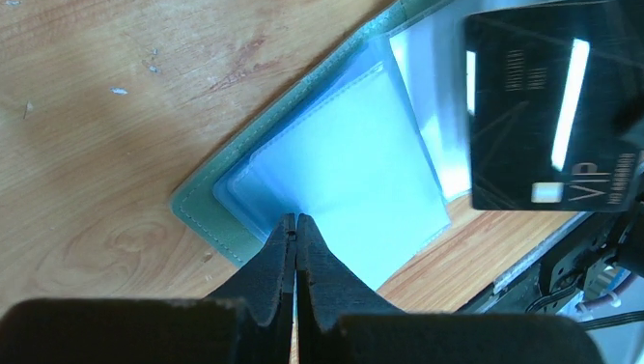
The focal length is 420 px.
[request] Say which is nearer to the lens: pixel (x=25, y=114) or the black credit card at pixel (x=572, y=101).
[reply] pixel (x=25, y=114)
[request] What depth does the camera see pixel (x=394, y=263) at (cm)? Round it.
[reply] 18 centimetres
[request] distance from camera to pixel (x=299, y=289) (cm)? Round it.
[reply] 9 centimetres
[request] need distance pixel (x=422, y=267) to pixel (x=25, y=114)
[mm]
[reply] 192 millimetres
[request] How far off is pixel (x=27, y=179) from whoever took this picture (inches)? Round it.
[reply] 4 inches
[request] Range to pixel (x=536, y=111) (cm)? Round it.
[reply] 14 centimetres
